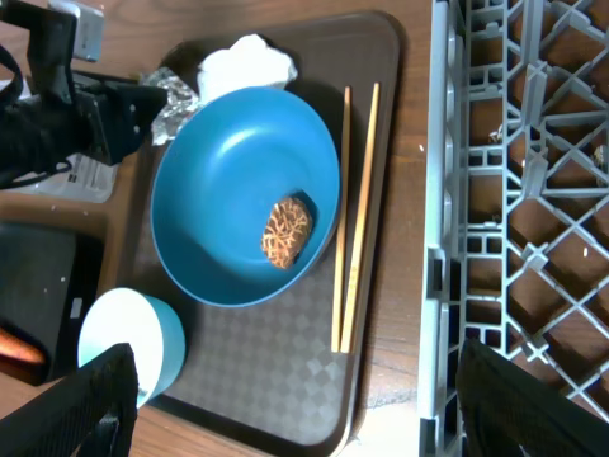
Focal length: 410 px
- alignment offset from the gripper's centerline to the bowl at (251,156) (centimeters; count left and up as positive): (5.3, -4.0)
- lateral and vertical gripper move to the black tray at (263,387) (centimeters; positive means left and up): (3.6, -22.3)
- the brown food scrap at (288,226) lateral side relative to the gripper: left
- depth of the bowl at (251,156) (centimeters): 42.6
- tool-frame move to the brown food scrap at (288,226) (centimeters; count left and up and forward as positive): (1.3, -8.2, 26.3)
